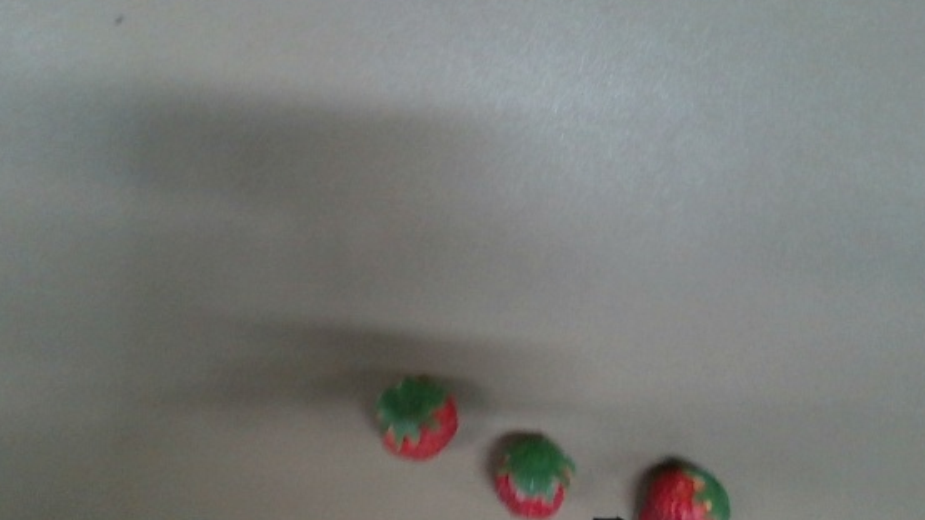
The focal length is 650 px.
The width across the strawberry at (417,410) works out to 29 millimeters.
From where the picture was taken, the strawberry at (417,410) is about 246 millimeters away.
